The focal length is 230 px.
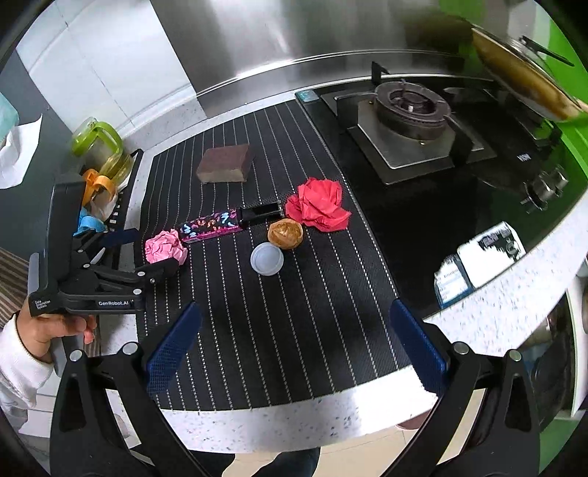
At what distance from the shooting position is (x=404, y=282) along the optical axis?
0.19 m

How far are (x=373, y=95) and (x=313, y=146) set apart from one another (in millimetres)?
110

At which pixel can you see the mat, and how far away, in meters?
[257,330], 0.201 meters

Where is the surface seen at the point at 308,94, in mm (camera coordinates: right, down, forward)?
(26, -261, 351)

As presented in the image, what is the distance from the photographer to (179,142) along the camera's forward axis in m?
0.37

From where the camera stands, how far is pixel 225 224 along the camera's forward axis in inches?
9.19

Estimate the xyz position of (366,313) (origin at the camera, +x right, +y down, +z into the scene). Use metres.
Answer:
(0.066, 0.069, 0.191)

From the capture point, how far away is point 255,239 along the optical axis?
0.804 ft

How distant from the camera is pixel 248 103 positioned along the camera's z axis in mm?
387

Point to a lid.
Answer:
[267, 259]

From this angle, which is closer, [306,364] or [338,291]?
[306,364]

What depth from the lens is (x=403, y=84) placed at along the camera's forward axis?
267mm

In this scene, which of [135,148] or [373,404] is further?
[135,148]

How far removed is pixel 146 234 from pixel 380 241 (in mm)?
310

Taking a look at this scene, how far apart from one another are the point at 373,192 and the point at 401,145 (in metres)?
0.09

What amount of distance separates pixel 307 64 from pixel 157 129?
0.33 meters

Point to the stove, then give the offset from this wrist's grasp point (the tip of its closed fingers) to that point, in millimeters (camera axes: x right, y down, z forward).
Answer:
[408,121], offset (147, -187, 108)

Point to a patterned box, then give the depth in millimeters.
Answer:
(211, 228), 234 millimeters

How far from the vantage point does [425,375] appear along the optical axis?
0.07m

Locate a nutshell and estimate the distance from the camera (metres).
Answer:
(286,234), 0.224 metres

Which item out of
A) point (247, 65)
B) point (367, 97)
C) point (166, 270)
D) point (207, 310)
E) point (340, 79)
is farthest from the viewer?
point (340, 79)

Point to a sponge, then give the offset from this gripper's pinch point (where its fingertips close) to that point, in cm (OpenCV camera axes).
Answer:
(225, 163), offset (-9.0, -13.3, 14.5)

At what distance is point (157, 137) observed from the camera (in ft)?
1.25
